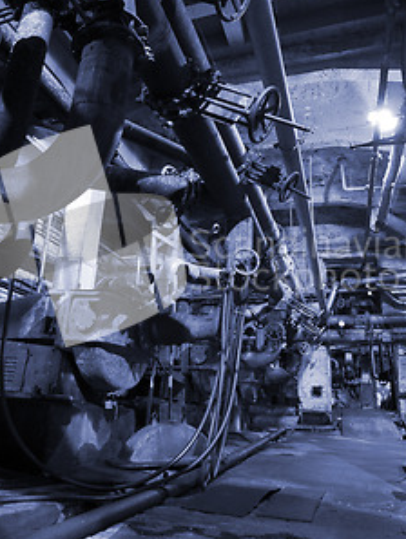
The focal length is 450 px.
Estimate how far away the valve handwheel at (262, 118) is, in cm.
262.9
